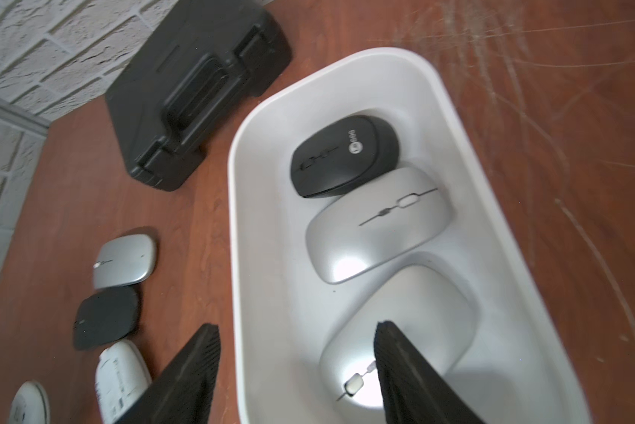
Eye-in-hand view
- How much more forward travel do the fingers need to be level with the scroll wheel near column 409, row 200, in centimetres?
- approx. 10.1 centimetres
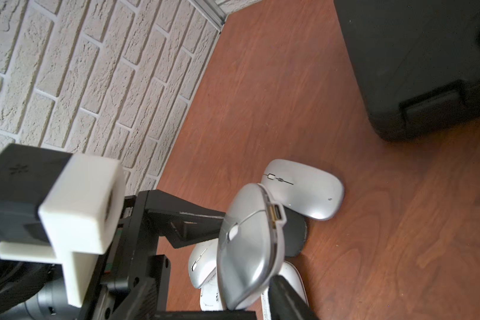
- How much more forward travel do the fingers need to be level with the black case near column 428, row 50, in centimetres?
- approx. 12.4 centimetres
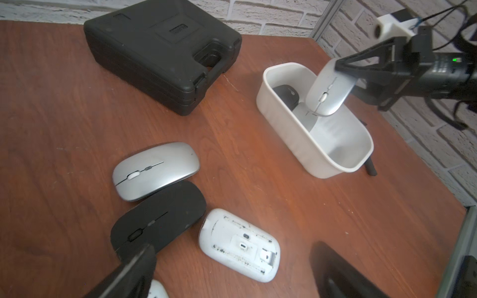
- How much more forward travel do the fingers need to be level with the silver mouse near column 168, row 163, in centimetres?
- approx. 13.7 centimetres
